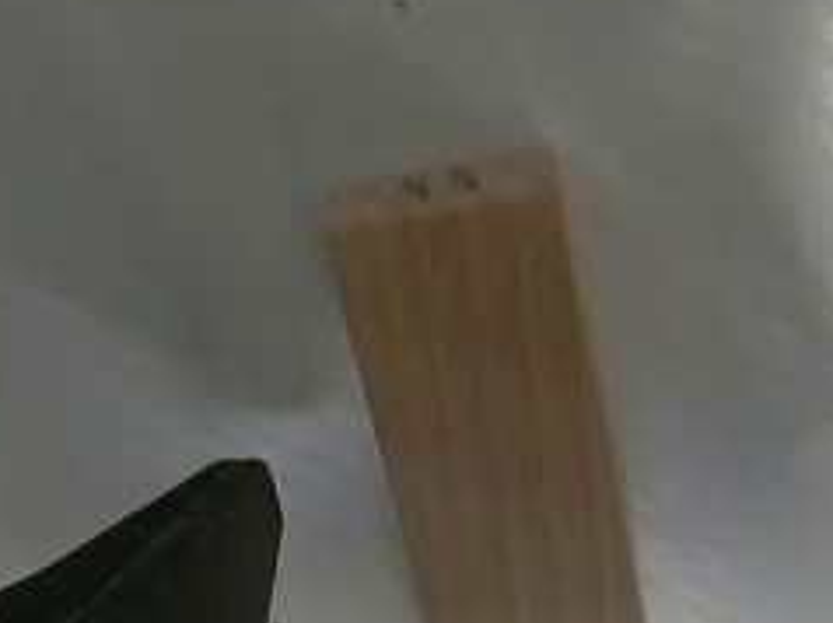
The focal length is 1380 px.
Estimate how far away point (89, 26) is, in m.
0.141
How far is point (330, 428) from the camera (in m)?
0.162
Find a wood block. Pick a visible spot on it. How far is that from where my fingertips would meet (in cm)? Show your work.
Where the fingertips would meet: pixel (570, 504), depth ≈ 14.9 cm
Wood block: pixel (456, 271), depth ≈ 14.2 cm
Forward = object depth - fingertip depth = 14.2 - 14.9 = -0.7 cm
Right of the fingertips ≈ -1.2 cm
Down from the fingertips ≈ -2.5 cm
Total distance = √(forward² + right² + down²) = √((-0.7)² + (-1.2)² + (-2.5)²) = 2.9 cm
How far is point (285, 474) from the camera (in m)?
0.164
